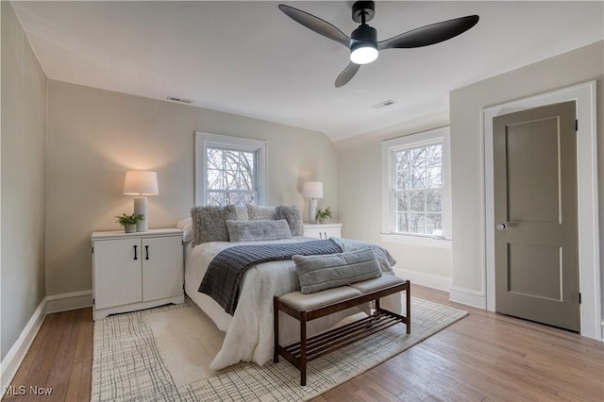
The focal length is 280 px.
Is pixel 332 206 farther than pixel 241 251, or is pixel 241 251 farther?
pixel 332 206

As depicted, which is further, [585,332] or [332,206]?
[332,206]

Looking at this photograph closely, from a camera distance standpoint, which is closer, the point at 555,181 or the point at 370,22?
the point at 370,22

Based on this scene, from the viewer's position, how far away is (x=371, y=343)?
92.0 inches

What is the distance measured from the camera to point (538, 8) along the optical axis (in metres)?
2.03

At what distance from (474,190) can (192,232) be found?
3.25 m

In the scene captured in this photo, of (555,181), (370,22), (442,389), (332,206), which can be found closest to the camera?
(442,389)

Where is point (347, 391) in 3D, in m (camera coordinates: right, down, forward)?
(0.28, 1.17, 1.75)

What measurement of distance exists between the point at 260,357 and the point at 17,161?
7.63ft

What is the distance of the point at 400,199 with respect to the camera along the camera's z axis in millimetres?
4496

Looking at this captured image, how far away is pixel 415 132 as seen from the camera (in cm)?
420

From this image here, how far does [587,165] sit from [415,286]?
2.36 metres

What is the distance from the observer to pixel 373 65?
9.20 ft

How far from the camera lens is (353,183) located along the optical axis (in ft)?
17.1

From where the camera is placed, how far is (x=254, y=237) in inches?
131

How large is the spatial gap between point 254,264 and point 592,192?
9.58 feet

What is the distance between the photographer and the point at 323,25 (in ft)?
5.89

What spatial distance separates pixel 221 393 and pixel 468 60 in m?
3.43

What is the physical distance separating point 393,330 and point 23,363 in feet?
9.46

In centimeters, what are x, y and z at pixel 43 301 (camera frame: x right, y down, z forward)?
(-265, 103, 292)

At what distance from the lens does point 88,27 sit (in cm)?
220

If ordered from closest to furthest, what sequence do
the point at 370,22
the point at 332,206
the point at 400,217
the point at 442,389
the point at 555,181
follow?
the point at 442,389, the point at 370,22, the point at 555,181, the point at 400,217, the point at 332,206

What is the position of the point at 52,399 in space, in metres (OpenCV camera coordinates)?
(-1.46, 1.16, 1.66)
